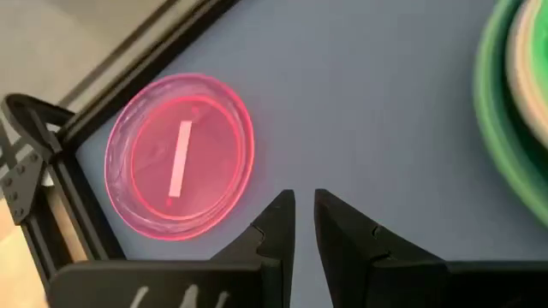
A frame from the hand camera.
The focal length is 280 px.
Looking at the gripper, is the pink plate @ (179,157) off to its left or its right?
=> left
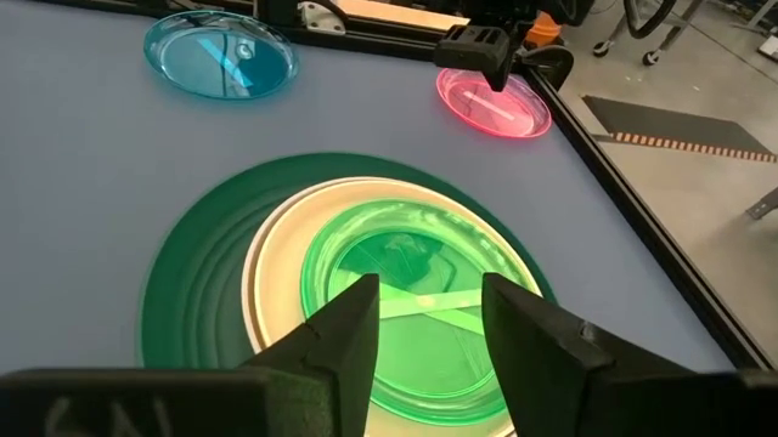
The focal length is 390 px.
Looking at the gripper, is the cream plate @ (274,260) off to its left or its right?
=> left
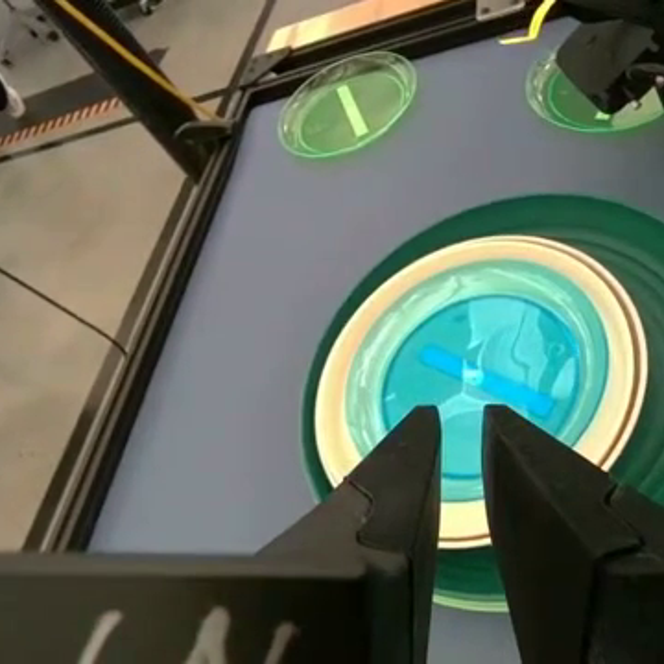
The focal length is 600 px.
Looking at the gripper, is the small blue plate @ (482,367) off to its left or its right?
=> right
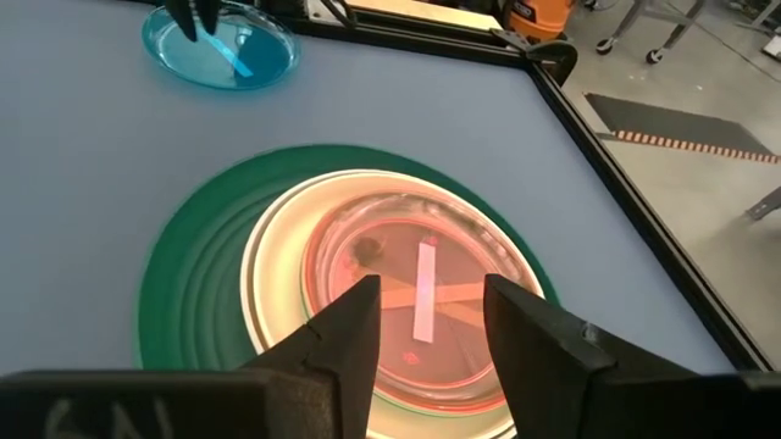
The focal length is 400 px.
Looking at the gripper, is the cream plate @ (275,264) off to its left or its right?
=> left
